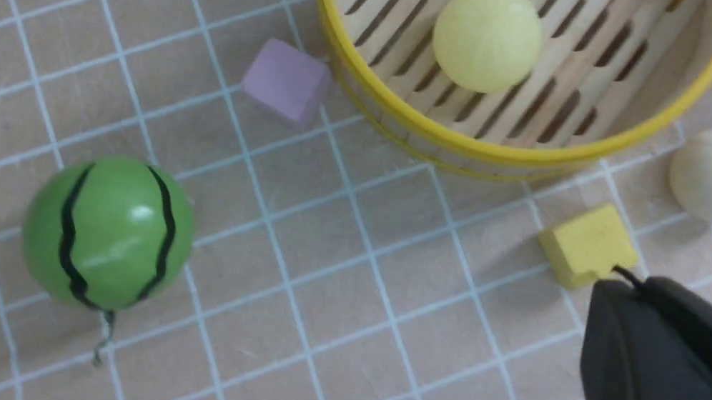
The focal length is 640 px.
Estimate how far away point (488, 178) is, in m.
0.360
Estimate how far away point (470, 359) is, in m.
0.352
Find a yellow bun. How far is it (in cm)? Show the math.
Position in the image: (487, 35)
Edge pixels: (433, 38), (541, 38)
Apparent size = 541 - 433 = 108 px
True size ≈ 5.4 cm
Depth = focal length × true size / apparent size = 640 × 5.4 / 108 = 32.0 cm
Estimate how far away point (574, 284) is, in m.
0.346
